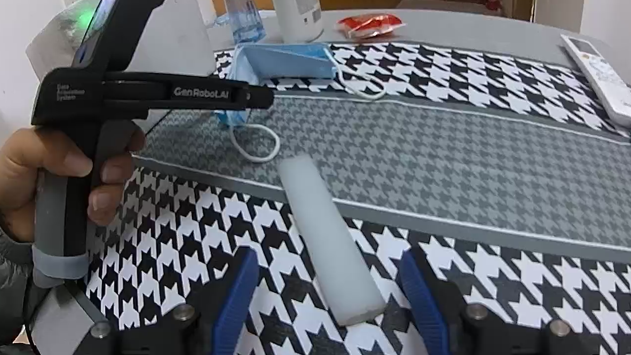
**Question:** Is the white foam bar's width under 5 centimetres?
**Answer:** yes

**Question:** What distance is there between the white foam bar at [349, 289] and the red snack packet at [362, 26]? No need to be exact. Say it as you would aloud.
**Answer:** thirty centimetres

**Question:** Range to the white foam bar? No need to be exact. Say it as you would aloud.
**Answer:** twelve centimetres

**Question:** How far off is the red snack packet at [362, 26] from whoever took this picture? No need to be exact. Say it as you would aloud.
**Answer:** thirty-two centimetres

